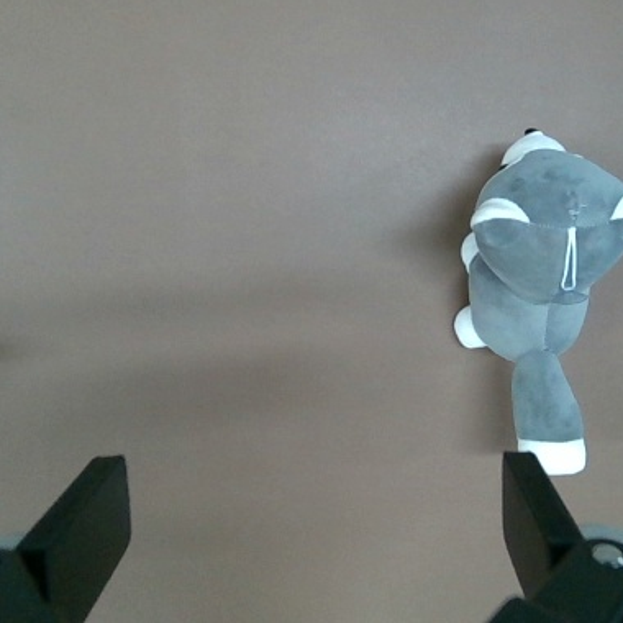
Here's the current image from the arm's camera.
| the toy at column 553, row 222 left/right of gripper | Right |
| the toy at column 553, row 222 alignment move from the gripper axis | Right 6.0 in and up 1.3 in |
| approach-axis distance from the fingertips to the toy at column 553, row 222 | 11.4 in |
